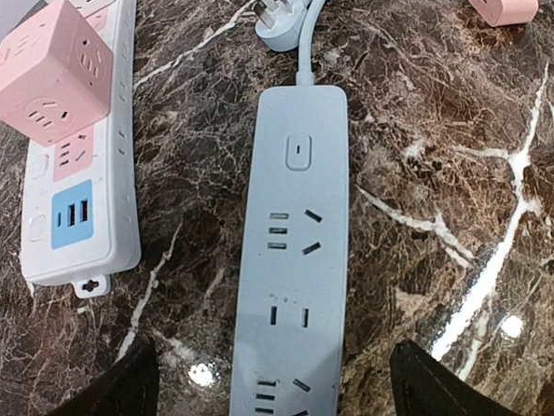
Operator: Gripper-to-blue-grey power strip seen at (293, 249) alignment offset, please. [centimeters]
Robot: Jog 0.6 centimetres to the right and 1.4 centimetres up.
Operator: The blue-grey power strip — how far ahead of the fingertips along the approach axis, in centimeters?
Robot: The blue-grey power strip: 4.6 centimetres.
